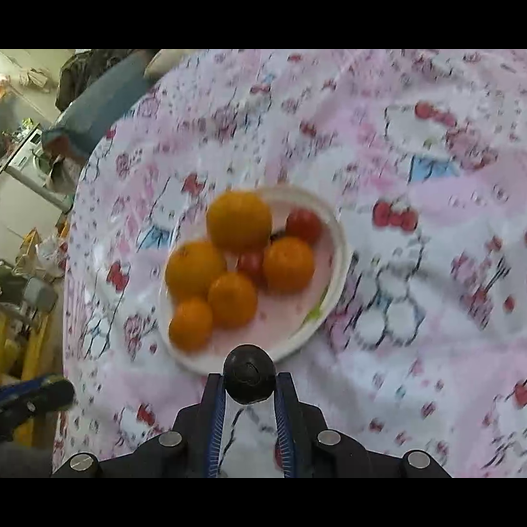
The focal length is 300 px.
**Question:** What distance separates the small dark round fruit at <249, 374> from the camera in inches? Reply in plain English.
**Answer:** Somewhere near 4.5 in.

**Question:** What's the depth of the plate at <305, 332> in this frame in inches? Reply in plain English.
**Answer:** About 8.1 in from the camera.

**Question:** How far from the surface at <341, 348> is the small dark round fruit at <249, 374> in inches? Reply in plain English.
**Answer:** About 4.2 in, straight-line.

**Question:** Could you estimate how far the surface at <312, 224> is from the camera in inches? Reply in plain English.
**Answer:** About 9.8 in from the camera.

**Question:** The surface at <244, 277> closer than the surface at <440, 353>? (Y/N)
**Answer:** N

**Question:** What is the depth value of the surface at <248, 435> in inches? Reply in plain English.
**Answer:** Around 8.0 in.

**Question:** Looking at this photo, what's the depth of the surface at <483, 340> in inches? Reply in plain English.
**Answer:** The camera is 6.3 in from the surface at <483, 340>.

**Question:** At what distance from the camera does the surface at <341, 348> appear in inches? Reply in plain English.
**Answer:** 7.8 in.

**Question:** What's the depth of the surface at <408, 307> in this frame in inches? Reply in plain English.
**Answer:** It's 7.6 in away.

